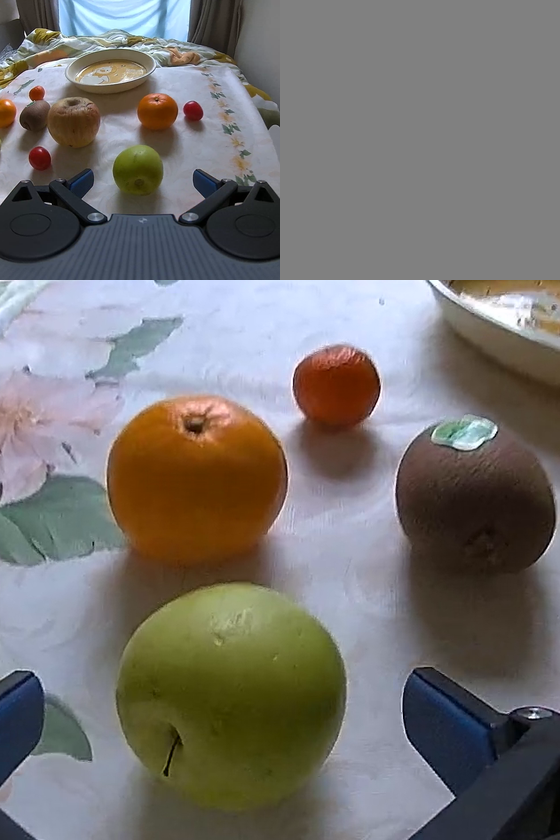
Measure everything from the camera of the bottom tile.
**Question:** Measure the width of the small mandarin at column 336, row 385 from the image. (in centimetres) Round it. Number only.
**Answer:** 4

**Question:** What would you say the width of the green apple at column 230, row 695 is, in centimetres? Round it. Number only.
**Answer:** 5

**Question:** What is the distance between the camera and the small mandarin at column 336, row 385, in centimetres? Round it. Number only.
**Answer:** 25

